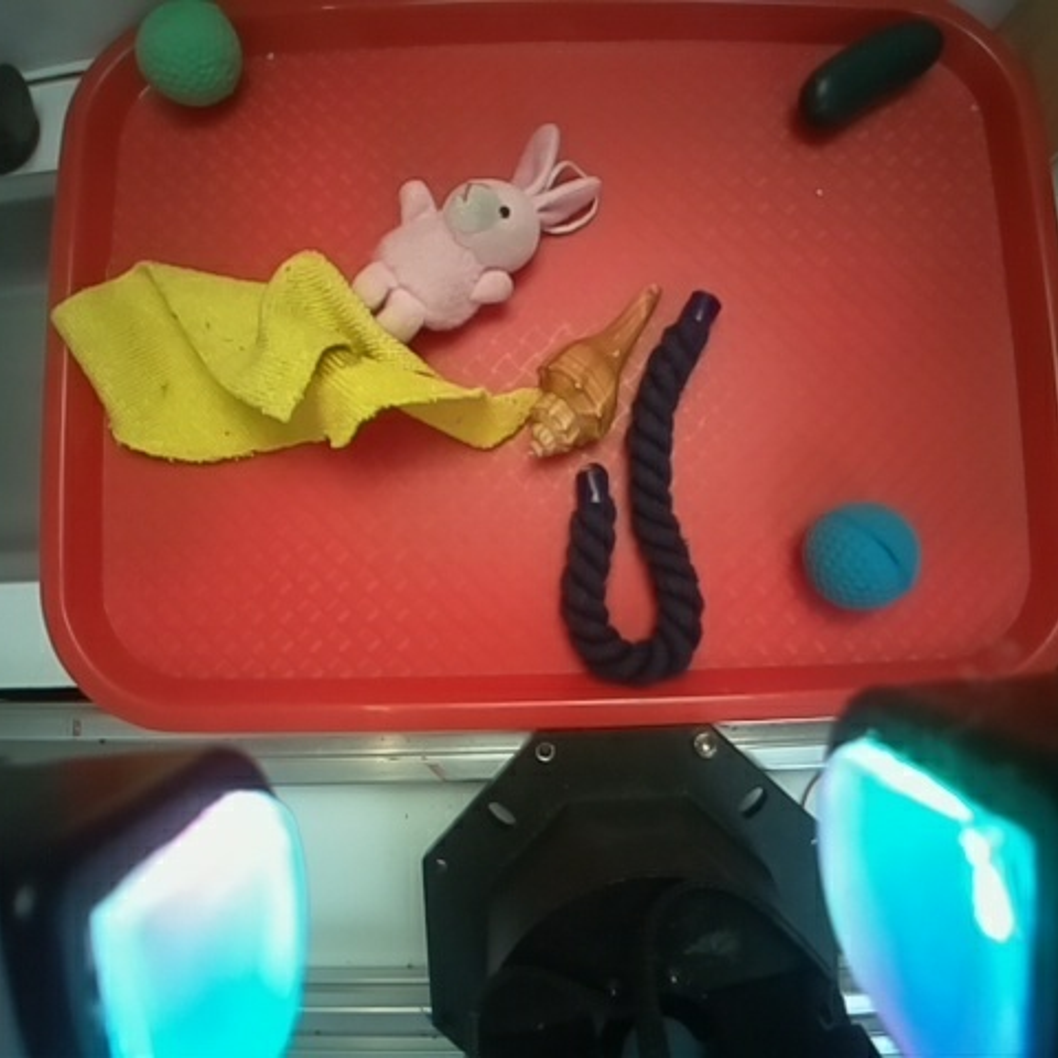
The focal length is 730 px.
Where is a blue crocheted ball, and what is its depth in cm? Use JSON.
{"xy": [860, 554], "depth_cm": 26.8}
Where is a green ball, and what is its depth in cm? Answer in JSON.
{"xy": [190, 47], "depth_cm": 27.4}
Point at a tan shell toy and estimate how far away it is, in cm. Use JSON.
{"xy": [594, 369], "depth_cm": 28.1}
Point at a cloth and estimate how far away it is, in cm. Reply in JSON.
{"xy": [232, 364], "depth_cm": 28.0}
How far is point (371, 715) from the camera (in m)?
0.27
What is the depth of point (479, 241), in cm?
27.7
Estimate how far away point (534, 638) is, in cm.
29.2
